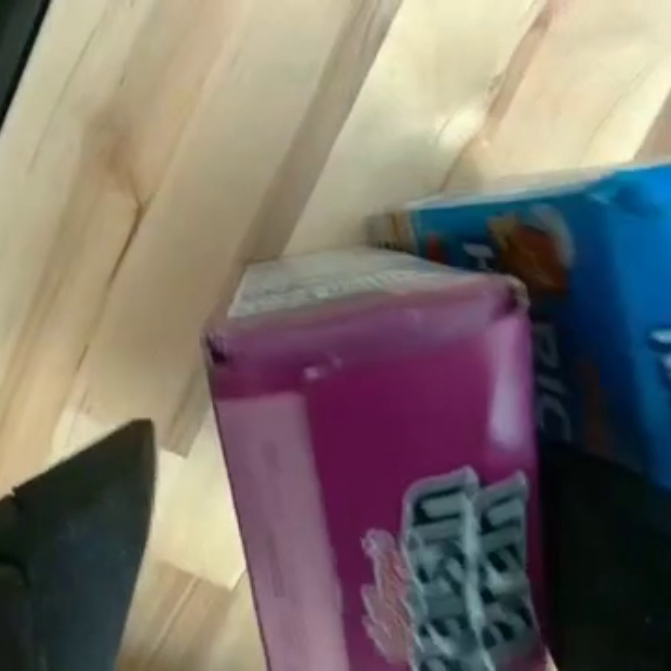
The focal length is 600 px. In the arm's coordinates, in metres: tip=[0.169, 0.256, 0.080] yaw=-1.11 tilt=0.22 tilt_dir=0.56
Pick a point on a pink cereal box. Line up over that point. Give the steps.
Pink cereal box: at (381, 476)
Where the gripper would land: (328, 438)
Gap right in the picture ≈ 0.003 m
Gap up in the picture ≈ 0.006 m, after correcting for the viewing angle (in raw pixels, the point is below the landing spot)
Picture right, in the arm's axes = (cos(yaw), sin(yaw)) = (cos(-1.11), sin(-1.11)) = (0.445, -0.896)
Picture up, in the arm's axes = (-sin(yaw), cos(yaw)) = (0.896, 0.445)
Move = gap right × picture right + gap up × picture up = 0.003 × (0.445, -0.896) + 0.006 × (0.896, 0.445) = (0.007, 0.000) m
Goal = tip + move = (0.169, 0.256) + (0.007, 0.000) = (0.176, 0.256) m
Distance to move = √(0.007² + 0.000²) = 0.007 m
Already lined up (within 0.02 m)? 0.007 < 0.02, so yes
